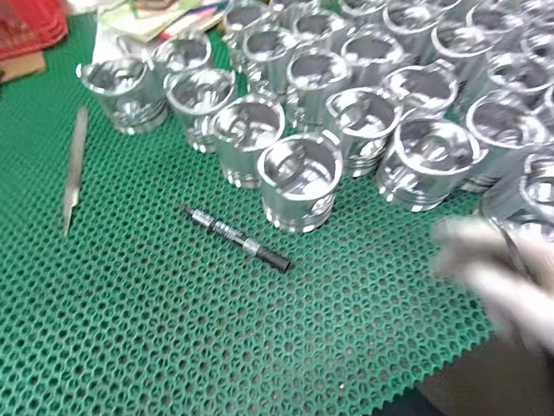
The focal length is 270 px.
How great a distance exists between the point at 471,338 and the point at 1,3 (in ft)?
2.848

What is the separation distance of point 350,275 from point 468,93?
0.341 m

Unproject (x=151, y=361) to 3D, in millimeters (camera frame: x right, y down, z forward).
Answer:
(-126, 154, 273)

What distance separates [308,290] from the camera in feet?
0.999

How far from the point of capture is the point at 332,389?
0.259 meters

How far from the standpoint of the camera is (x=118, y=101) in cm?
38.5

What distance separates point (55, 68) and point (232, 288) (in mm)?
553

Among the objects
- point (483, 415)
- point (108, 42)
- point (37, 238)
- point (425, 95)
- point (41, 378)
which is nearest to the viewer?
point (41, 378)

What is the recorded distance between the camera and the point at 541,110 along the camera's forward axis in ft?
1.134

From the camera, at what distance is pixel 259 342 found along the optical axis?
0.918 ft

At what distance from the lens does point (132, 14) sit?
0.533 meters

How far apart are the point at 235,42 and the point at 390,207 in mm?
371

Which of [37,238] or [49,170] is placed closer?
[37,238]

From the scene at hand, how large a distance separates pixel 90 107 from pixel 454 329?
0.605 metres

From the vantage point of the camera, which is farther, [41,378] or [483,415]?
[483,415]

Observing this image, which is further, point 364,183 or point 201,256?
point 364,183

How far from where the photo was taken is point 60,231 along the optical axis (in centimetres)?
35.2

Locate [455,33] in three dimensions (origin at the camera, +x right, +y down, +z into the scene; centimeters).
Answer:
(29.0, -28.4, 44.0)

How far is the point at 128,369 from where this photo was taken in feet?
0.886

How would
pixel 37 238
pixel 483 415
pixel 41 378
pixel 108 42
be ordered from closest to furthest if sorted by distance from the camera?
pixel 41 378, pixel 37 238, pixel 108 42, pixel 483 415

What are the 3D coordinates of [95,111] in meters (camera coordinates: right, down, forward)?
(-0.304, -0.162, 0.455)

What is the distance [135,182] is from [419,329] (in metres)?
0.400

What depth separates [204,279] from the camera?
31.3cm
